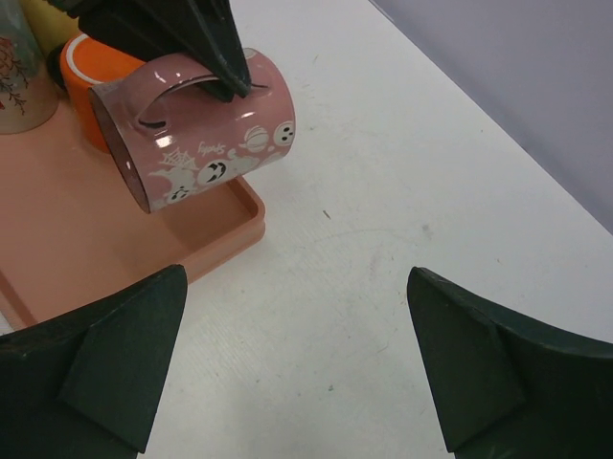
If the right side of the image is trimmed away right up to the gripper, is the pink mug seen at (179, 142) removed?
(A) no
(B) yes
Answer: (A)
Suppose a sound pulse were emitted from the camera. Which would it hit later, the orange mug seen at (90, 62) or the handle?
(A) the handle
(B) the orange mug
Answer: (B)
Relative to the handle, is a rightward gripper move in the camera view a move away from or toward it?
(A) toward
(B) away from
Answer: (B)
If the orange mug seen at (90, 62) is the target, is a rightward correction in the camera view the wrong move?
(A) yes
(B) no
Answer: (A)
If someone looks at this photo as it is, which side, right or left, should they search for the pink mug seen at (179, 142)?
(A) right
(B) left
Answer: (B)
